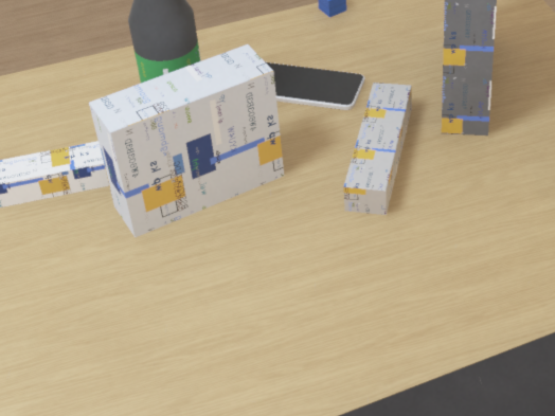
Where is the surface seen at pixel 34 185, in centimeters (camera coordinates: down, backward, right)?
(-2.7, -134.9, -29.0)

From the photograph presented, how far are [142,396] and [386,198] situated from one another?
360mm

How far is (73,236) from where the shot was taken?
1.313 m

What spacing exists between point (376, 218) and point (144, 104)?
29.6cm

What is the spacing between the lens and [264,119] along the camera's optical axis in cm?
129.1

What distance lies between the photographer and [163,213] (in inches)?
51.22

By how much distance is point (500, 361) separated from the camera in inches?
43.67

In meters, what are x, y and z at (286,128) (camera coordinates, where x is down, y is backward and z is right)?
(-0.101, -1.429, 0.012)

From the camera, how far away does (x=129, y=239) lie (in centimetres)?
130.1

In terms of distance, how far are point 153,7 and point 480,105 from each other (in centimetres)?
41.0

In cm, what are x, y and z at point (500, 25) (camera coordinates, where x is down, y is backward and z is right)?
(-25.5, -156.1, 31.2)

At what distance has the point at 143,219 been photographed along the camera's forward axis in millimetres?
1292

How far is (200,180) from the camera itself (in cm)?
129.9

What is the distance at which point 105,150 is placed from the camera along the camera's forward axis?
1261 millimetres

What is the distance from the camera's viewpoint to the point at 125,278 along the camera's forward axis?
49.40 inches
